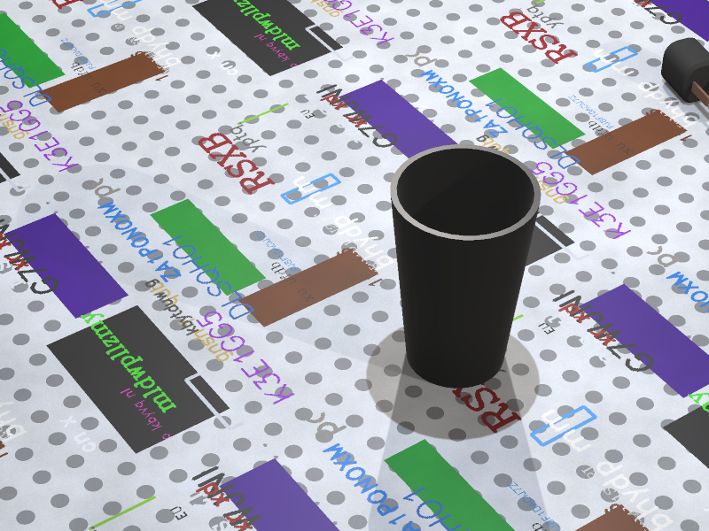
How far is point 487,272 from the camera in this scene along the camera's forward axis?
0.86m

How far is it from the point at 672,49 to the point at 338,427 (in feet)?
1.10

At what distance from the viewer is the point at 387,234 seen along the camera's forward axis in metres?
1.01

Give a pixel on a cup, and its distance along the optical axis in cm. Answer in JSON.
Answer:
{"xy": [461, 271], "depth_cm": 86.0}

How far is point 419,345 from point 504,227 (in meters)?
0.07

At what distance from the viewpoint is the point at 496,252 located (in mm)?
855

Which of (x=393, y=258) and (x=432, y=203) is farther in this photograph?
(x=393, y=258)

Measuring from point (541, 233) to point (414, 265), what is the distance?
15.5 cm

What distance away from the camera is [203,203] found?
1024 mm

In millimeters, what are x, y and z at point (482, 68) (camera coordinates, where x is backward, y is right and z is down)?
(-1119, 75, -116)

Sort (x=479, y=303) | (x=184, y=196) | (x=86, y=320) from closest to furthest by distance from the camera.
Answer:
(x=479, y=303), (x=86, y=320), (x=184, y=196)

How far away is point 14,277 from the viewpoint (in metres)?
0.98

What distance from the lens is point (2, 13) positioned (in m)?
1.16

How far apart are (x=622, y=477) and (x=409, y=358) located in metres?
0.12

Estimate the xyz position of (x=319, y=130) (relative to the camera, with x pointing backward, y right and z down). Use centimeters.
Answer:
(-107.3, -2.0, -7.6)

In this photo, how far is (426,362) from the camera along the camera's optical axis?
36.03 inches

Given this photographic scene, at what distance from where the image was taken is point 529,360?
3.073 ft
